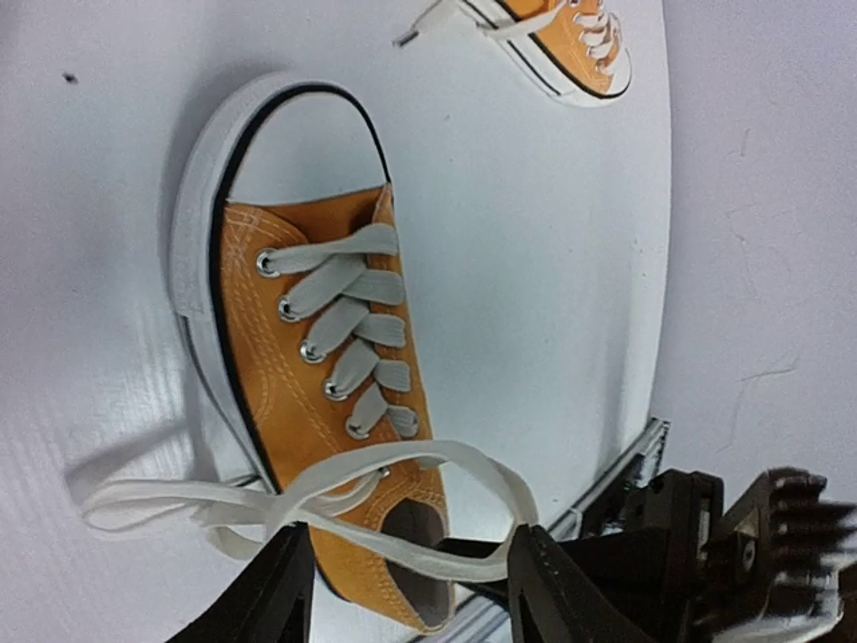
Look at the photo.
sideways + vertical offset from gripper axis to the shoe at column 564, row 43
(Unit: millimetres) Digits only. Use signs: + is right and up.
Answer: [+95, +138]
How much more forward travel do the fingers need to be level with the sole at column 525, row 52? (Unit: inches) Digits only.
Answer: 9.5
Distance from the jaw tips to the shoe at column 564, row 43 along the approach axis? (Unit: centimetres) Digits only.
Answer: 24.2
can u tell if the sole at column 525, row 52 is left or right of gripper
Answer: right
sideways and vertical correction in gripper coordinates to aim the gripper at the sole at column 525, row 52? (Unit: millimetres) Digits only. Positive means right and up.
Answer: [+69, +129]
